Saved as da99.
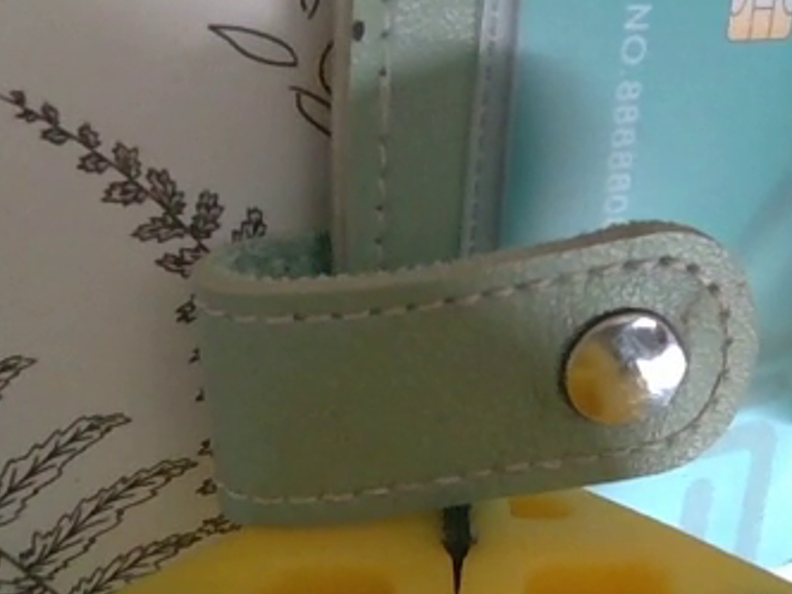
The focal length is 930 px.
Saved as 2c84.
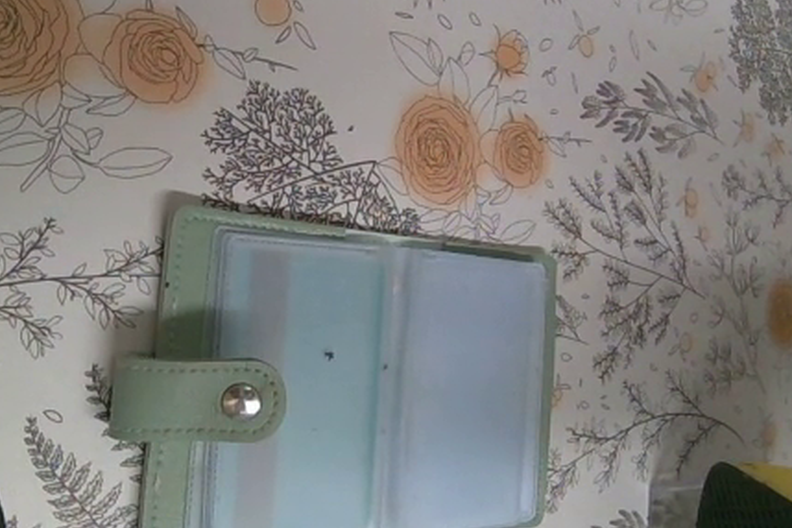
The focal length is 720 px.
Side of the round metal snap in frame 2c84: left.
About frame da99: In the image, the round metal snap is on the right.
